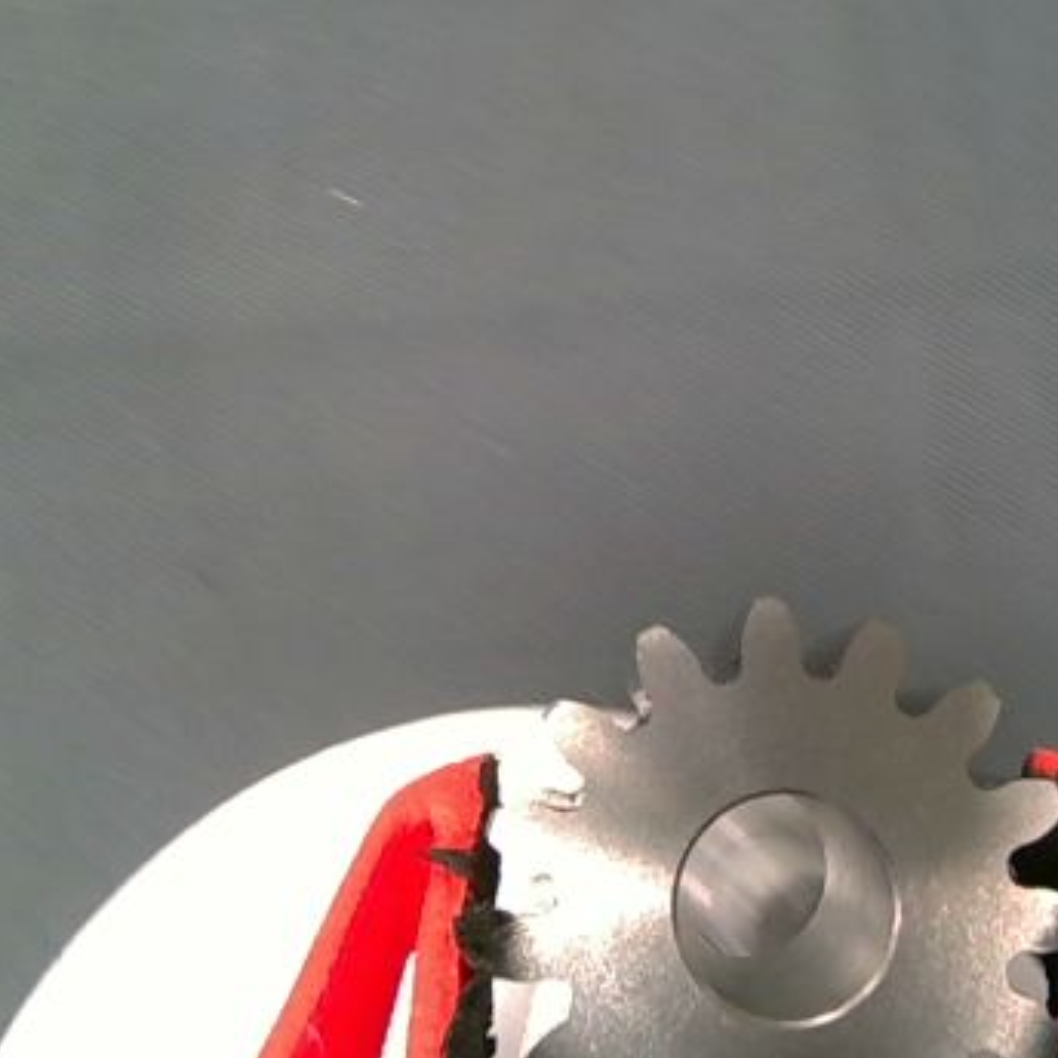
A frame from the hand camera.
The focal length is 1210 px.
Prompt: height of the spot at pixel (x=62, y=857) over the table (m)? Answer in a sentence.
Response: Its height is 0.000 meters.

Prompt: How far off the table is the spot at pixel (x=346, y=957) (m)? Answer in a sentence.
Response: Its height is 0.077 meters.

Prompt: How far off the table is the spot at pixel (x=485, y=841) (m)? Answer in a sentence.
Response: It's 0.067 meters up.

